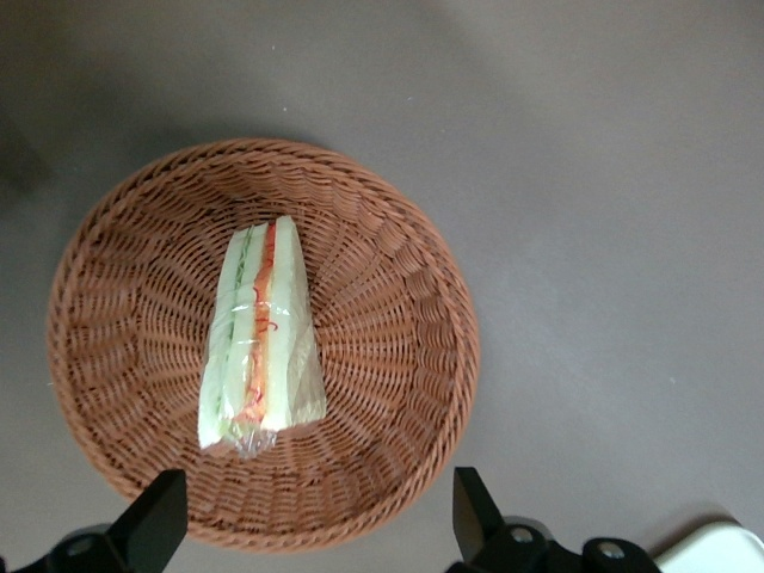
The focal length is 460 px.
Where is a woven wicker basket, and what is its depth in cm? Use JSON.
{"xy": [395, 299], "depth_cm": 34.7}
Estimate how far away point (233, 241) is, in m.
0.315
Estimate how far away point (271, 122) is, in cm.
33.7
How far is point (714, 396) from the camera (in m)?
0.377
